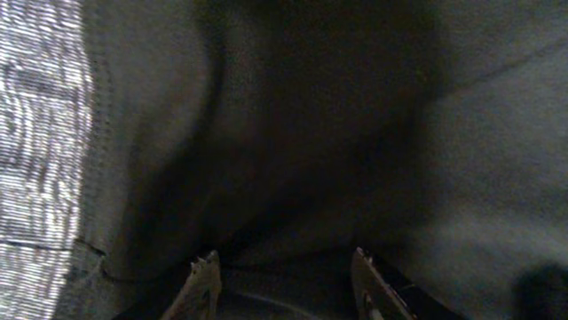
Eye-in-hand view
**Should the hand be moved left or right to match up with the grey ribbed waistband located at (40, 133)?**
Left.

